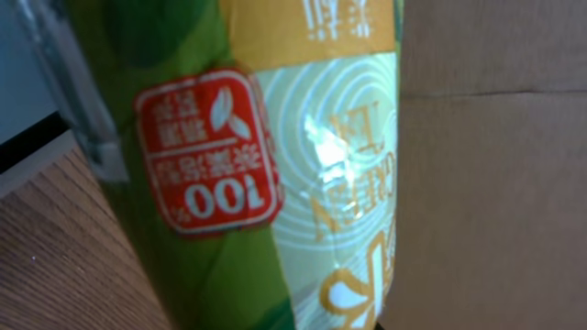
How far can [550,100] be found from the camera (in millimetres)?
150

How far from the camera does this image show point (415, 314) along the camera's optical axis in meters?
0.339

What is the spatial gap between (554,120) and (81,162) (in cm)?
27.4

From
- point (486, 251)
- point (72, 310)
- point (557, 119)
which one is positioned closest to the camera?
point (557, 119)

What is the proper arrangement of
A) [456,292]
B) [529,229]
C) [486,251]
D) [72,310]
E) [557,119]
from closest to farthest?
[557,119]
[72,310]
[529,229]
[486,251]
[456,292]

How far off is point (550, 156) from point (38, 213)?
292mm

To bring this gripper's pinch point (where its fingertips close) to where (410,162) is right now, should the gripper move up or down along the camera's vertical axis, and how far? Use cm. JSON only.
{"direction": "up", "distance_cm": 3.5}

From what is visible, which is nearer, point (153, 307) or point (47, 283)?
point (47, 283)

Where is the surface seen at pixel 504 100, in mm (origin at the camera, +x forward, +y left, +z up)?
(156, -113, 33)

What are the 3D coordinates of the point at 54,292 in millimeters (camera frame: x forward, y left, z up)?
(170, 137, -75)

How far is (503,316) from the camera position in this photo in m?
0.297

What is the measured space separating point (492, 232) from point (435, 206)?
51 mm

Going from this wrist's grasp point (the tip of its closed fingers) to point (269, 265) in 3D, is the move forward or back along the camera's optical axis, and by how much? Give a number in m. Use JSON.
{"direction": "back", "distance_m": 0.043}

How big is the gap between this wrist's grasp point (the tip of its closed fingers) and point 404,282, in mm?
248

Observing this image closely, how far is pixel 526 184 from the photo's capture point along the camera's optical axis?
18.8cm

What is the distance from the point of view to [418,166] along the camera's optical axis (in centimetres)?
19.7

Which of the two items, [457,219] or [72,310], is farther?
[457,219]

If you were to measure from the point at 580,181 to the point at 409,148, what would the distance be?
101 millimetres

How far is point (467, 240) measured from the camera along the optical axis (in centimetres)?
23.6

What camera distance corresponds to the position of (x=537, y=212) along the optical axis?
7.89 inches

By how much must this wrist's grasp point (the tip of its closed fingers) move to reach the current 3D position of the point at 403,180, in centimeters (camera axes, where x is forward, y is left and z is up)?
(11.4, -7.9, 2.3)

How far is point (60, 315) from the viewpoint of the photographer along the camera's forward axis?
17.4 centimetres

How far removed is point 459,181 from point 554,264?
11.8 cm

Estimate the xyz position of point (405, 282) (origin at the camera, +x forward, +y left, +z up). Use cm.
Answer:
(29.8, -11.6, -12.0)

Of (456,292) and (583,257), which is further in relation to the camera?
(456,292)

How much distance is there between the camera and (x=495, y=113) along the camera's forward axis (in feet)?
0.530

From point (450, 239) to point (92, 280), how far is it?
26.4 centimetres
